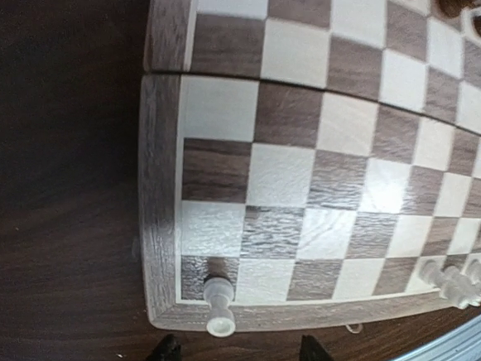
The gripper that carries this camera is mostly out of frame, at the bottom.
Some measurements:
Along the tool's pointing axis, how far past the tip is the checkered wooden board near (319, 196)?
63 millimeters
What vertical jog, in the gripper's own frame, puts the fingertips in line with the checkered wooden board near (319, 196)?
up by 34 millimeters
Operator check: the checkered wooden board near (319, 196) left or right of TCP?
right
